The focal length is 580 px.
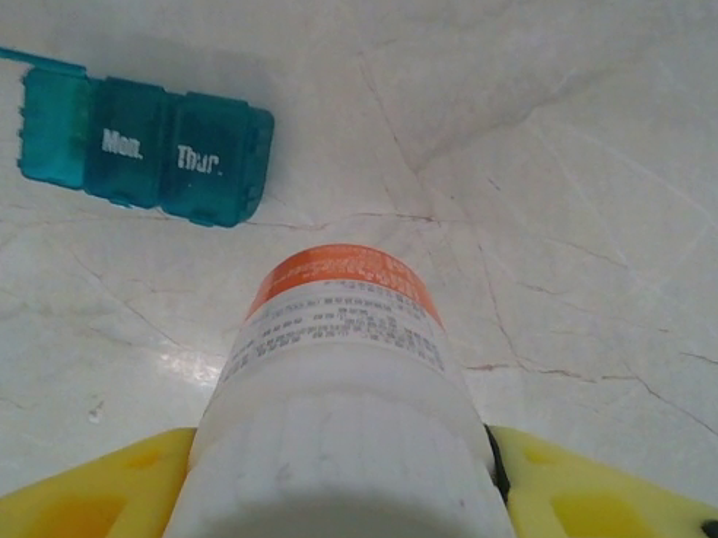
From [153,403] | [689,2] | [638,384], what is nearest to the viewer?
[689,2]

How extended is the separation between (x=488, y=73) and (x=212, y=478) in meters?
0.150

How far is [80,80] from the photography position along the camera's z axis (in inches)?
7.05

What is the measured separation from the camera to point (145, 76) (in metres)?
0.198

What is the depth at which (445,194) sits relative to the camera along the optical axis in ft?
0.613

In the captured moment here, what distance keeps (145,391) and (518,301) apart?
0.147 m

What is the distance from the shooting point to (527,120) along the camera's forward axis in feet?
0.581

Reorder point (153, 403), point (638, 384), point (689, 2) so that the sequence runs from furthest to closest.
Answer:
point (153, 403), point (638, 384), point (689, 2)

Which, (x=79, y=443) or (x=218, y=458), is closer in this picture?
(x=218, y=458)

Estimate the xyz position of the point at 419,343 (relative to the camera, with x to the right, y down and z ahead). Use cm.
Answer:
(0.9, 1.1, 8.9)

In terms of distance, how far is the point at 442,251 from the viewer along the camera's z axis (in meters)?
0.191

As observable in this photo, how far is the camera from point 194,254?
8.24 inches

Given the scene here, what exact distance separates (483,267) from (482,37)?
0.236ft

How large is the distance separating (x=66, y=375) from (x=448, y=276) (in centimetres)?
16.2

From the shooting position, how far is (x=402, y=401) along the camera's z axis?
74mm

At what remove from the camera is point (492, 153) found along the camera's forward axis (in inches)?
7.14

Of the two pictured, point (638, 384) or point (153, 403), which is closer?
point (638, 384)

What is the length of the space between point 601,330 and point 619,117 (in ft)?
0.217

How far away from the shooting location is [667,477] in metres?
0.193

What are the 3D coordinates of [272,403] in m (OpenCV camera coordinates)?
(-0.011, 0.017, 0.074)

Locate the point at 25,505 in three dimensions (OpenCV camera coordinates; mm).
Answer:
(-41, 29, 69)

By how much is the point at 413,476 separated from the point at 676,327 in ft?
0.495

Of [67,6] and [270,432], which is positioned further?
[67,6]
